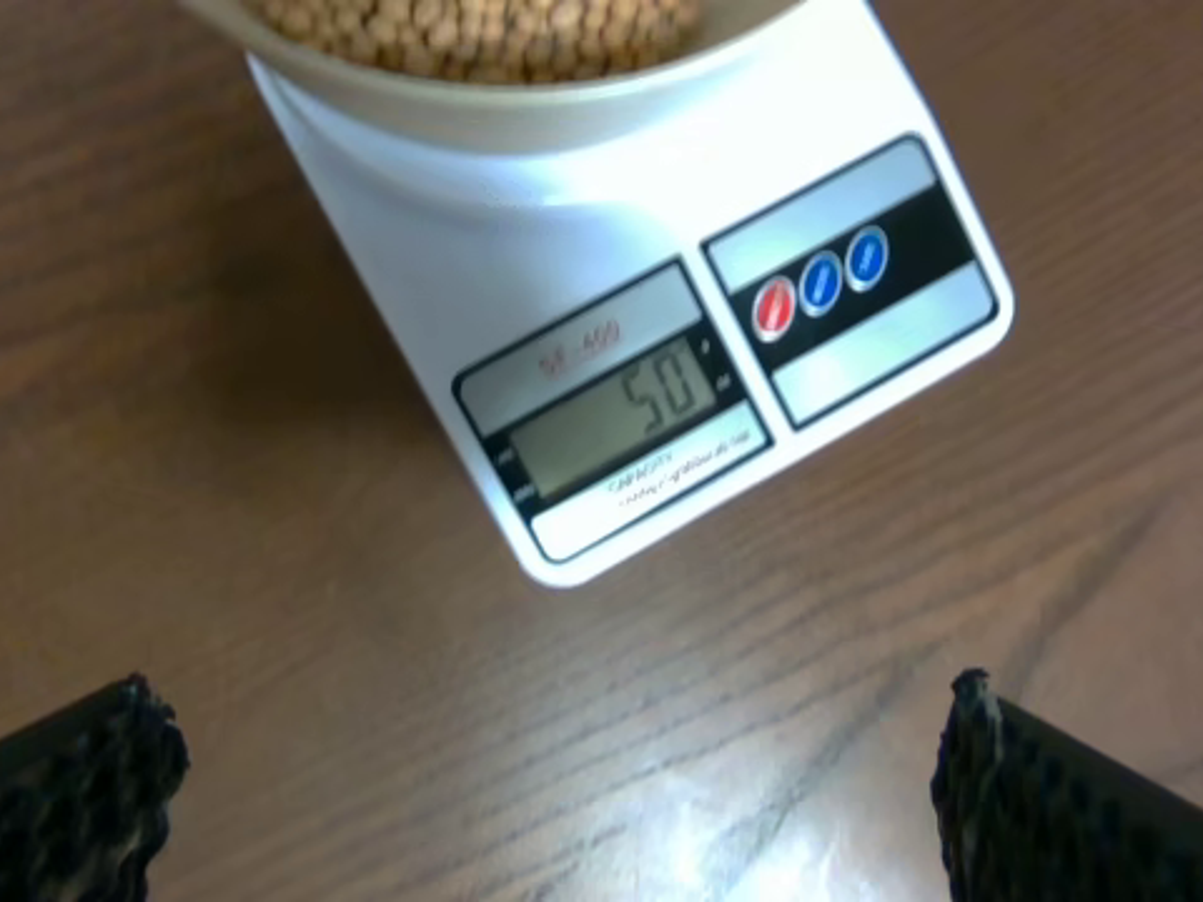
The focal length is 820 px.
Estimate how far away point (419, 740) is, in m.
0.216
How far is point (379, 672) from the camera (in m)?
0.216
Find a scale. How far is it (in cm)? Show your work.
Location: (672, 296)
Edges: (395, 334), (899, 55)
Size in pixels = √((899 − 395)² + (334 − 55)²) = 576 px
Physical size ≈ 15.4 cm
Distance = focal length × physical size ÷ size in pixels = 820 × 15.4 ÷ 576 = 21.9 cm
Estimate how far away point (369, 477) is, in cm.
21.5
